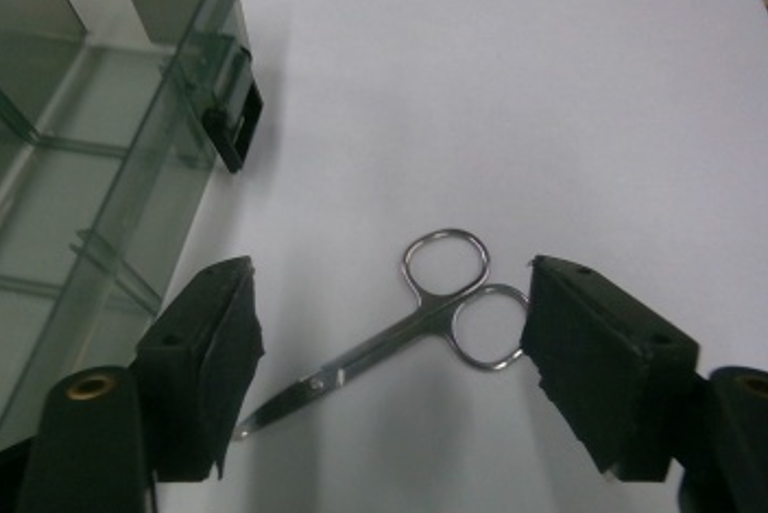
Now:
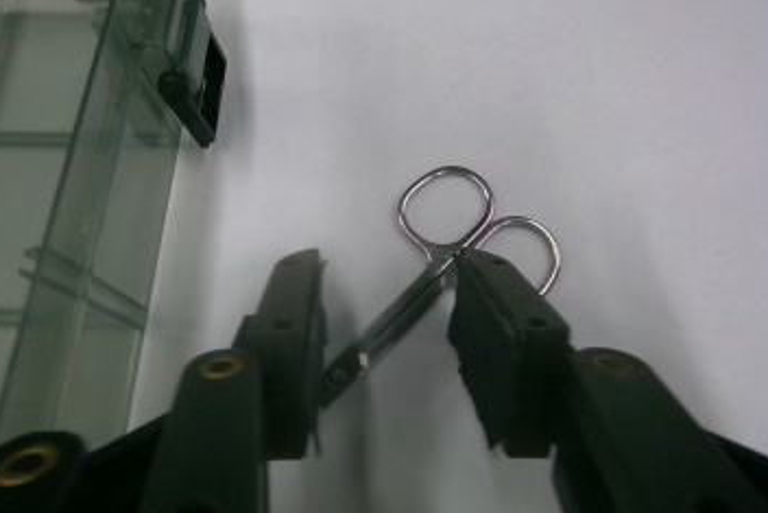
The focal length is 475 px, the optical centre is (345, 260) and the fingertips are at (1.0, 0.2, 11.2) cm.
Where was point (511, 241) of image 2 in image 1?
[499, 303]
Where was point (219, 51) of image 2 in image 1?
[258, 96]
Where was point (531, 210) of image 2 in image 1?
[520, 281]
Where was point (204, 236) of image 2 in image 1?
[220, 247]
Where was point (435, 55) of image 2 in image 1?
[444, 120]
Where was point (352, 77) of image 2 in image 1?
[370, 131]
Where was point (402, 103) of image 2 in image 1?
[414, 163]
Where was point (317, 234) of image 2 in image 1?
[314, 260]
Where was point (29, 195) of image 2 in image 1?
[84, 193]
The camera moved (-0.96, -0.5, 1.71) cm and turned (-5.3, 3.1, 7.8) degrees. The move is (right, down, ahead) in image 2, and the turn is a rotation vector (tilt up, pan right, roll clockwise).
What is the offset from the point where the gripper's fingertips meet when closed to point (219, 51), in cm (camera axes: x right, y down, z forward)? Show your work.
Match in image 1: (258, 96)
Lens distortion: small
Corrected for the turn = (258, 96) rotated by (5.3, -3.1, -7.8) degrees = (202, 59)
Parallax in x = 202 - 219 = -17 px
Pixels from centre = 202 - 345 = -143 px
Depth = (focal length · move right - pixels from centre · move ahead) / parallax = (475 · (-0.96) - (-143) · 1.71) / (-17) = (-456 - (-244.53)) / (-17) = -211.47 / (-17) = 12.4 cm
Right of the camera = (x - centre x) · depth / focal length = (219 - 345) · 12.4 / 475 = -3.3 cm
Down from the camera = (y - centre y) · depth / focal length = (51 - 260) · 12.4 / 475 = -5.5 cm
From the fingertips = (right, down, depth) - fingertips = (-3.3, -5.5, 12.4) - (1.0, 0.2, 11.2) = (-4.3, -5.7, 1.2) cm
Between the fingers? no
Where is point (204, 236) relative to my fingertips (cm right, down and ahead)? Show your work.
Match in image 1: (220, 247)
Lens distortion: small
Corrected for the turn = (220, 247) rotated by (5.3, -3.1, -7.8) degrees = (188, 222)
Parallax in x = 188 - 204 = -16 px
Pixels from centre = 188 - 345 = -157 px
Depth = (focal length · move right - pixels from centre · move ahead) / parallax = (475 · (-0.96) - (-157) · 1.71) / (-16) = (-456 - (-268.47)) / (-16) = -187.53 / (-16) = 11.7 cm
Right of the camera = (x - centre x) · depth / focal length = (204 - 345) · 11.7 / 475 = -3.5 cm
Down from the camera = (y - centre y) · depth / focal length = (236 - 260) · 11.7 / 475 = -0.6 cm
From the fingertips = (right, down, depth) - fingertips = (-3.5, -0.6, 11.7) - (1.0, 0.2, 11.2) = (-4.5, -0.8, 0.5) cm
Between the fingers? maybe
